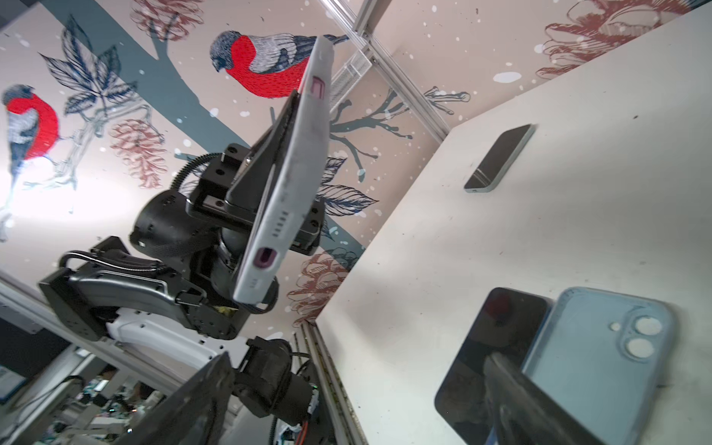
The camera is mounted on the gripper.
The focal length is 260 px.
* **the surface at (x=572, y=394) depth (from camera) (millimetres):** 201
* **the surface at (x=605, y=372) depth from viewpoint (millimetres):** 194
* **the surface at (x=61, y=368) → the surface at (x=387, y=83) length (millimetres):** 1174
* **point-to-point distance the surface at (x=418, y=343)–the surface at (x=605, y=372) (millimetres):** 201
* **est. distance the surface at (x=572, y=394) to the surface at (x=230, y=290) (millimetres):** 302
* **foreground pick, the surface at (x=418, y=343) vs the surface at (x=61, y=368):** surface at (x=418, y=343)
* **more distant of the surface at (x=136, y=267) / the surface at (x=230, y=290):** surface at (x=136, y=267)
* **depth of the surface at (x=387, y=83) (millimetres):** 836
